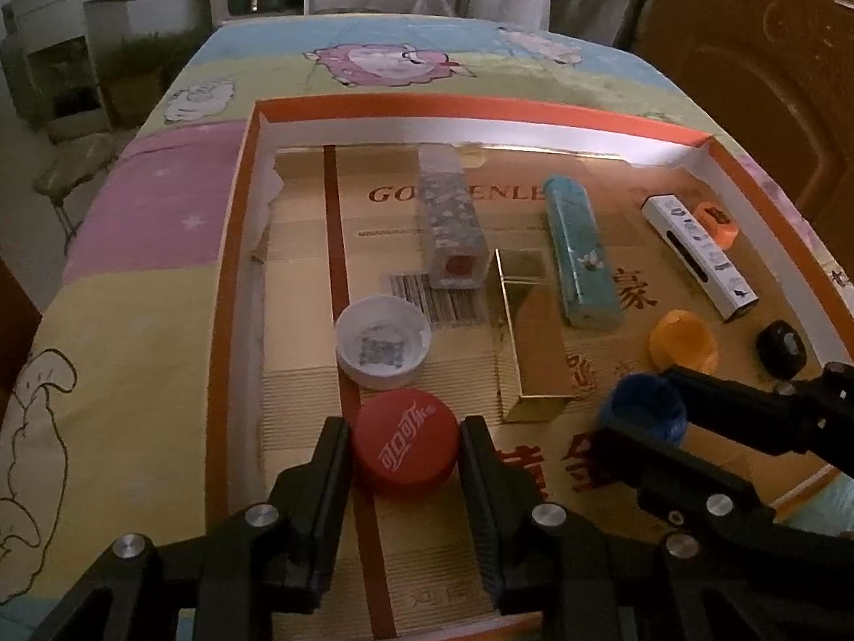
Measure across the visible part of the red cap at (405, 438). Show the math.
True size ≈ 3.0 cm
Edges: (405, 388), (405, 498)
Size in the image = 498 - 388 = 110 px
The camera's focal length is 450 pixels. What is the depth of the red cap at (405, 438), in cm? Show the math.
Depth = focal length * true size / size in the image = 450 * 3.0 / 110 = 12.3 cm
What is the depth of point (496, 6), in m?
1.119
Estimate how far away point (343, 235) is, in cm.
18.5
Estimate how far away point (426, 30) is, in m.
0.394
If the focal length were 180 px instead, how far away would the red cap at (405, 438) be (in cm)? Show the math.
Depth = focal length * true size / size in the image = 180 * 3.0 / 110 = 4.9 cm
